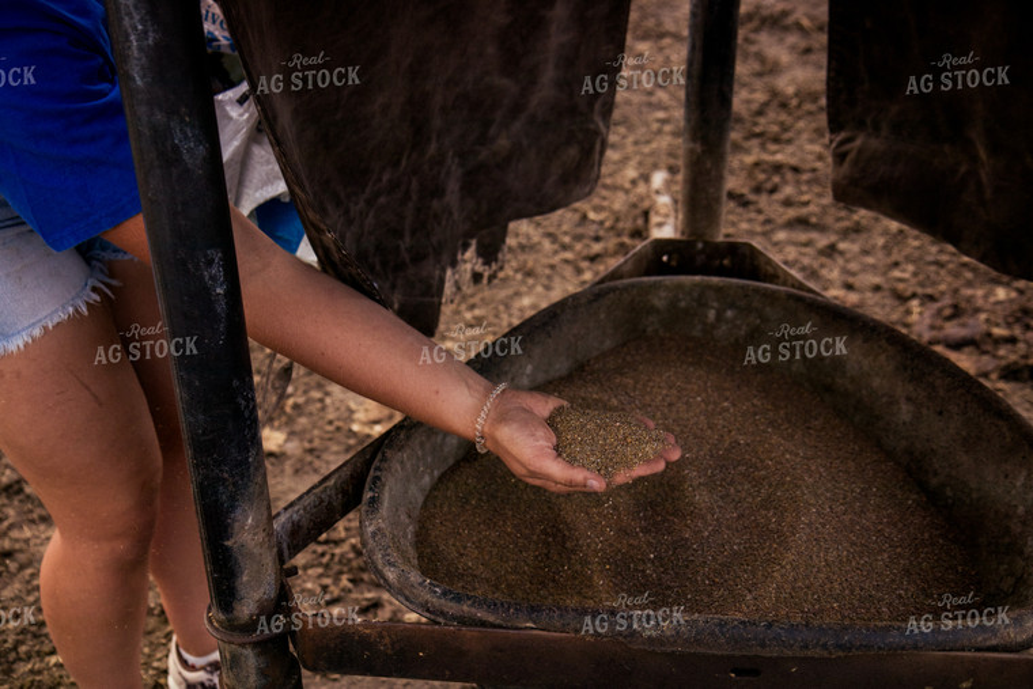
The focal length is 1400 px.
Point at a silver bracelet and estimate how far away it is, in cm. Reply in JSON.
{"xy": [484, 417], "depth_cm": 113.9}
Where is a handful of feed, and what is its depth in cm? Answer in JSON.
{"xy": [604, 439], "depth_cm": 120.1}
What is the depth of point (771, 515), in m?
1.28
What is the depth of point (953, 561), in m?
1.25
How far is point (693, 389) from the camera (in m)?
1.46
